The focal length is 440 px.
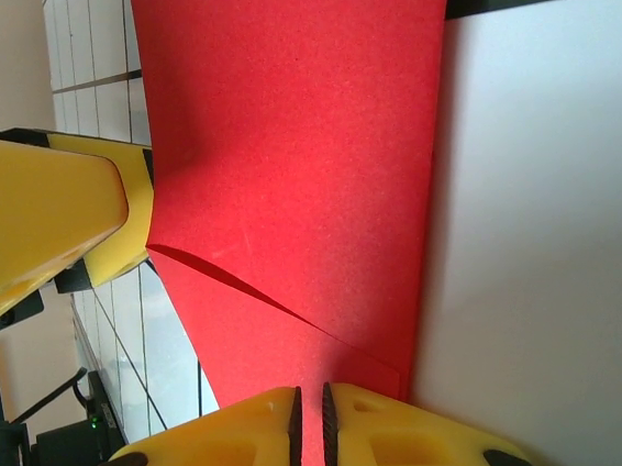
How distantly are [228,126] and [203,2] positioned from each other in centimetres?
3.1

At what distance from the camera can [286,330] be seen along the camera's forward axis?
0.105 metres

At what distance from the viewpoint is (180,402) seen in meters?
0.222

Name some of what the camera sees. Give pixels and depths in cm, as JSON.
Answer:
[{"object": "paper", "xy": [296, 144], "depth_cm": 9.3}]

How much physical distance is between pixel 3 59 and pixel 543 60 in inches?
26.65

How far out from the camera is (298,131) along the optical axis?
3.60 inches

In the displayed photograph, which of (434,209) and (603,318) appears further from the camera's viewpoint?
(434,209)

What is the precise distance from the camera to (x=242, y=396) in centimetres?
12.6

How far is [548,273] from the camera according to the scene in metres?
0.061

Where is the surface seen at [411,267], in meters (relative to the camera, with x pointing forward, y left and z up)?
(0.078, -0.018, -0.006)

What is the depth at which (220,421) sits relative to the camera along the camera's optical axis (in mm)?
72

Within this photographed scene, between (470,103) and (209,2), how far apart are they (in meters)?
0.072

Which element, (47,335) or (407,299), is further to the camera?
(47,335)

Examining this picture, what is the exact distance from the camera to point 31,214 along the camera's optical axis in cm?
8.6

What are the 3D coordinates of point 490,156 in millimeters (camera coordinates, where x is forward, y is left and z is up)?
(66, -27, 12)

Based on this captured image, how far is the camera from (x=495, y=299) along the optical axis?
68 mm

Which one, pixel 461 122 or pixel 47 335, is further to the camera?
pixel 47 335

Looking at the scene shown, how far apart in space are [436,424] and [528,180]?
41 mm
